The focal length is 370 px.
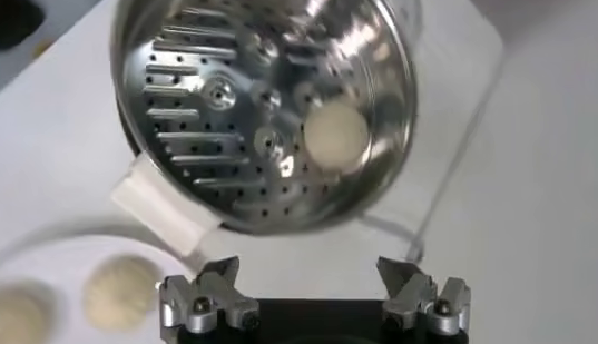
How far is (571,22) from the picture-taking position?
65.1 cm

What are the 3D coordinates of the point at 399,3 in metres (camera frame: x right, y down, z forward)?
(0.185, -0.311, 0.682)

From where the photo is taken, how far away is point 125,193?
0.926 feet

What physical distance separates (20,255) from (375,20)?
482mm

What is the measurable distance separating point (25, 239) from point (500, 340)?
72.1 centimetres

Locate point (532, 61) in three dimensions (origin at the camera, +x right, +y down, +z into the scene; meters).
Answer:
(0.427, -0.201, 0.673)

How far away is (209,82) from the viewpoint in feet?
1.22

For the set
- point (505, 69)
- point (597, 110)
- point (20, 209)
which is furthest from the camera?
point (505, 69)

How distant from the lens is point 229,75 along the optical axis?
0.38 metres

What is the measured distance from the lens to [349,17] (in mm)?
429

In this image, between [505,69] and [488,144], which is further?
[505,69]

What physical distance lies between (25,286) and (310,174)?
33.7 centimetres

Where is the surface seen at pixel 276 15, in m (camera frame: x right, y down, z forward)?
(-0.026, -0.178, 0.416)

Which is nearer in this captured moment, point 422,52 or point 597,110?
point 597,110

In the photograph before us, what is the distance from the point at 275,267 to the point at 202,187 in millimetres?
214

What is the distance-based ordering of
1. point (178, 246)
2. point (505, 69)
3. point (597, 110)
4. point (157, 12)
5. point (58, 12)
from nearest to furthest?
1. point (178, 246)
2. point (157, 12)
3. point (597, 110)
4. point (505, 69)
5. point (58, 12)

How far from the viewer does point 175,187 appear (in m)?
0.29

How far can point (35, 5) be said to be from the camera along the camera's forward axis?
0.90 metres

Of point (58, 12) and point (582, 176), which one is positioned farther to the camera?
point (58, 12)

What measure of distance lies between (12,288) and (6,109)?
0.685 feet

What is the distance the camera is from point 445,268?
2.025ft

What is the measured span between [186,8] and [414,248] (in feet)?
1.61

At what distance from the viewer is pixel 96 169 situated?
45.2 cm
